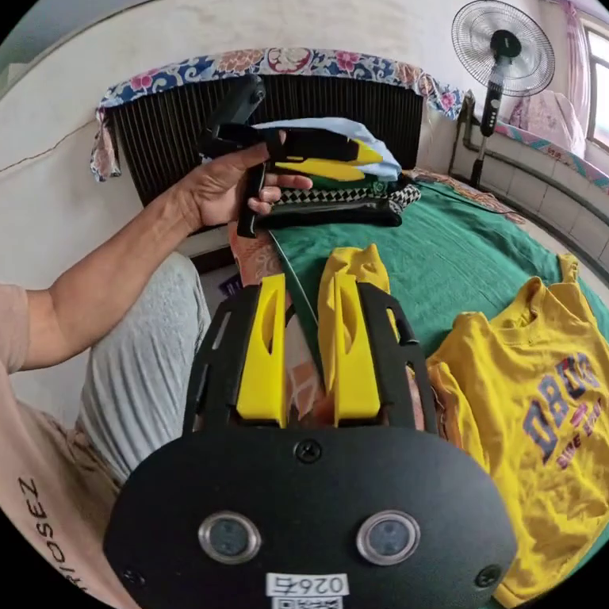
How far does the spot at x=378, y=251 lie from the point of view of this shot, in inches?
Roughly 28.2 inches
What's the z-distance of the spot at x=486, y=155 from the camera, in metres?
Roughly 1.288 metres
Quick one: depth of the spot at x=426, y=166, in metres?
Roughly 1.529 metres
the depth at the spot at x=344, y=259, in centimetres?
Roughly 60.1 centimetres
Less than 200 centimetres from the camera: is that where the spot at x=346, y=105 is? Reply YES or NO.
YES
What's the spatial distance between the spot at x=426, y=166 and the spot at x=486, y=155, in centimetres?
Roughly 63.3 centimetres
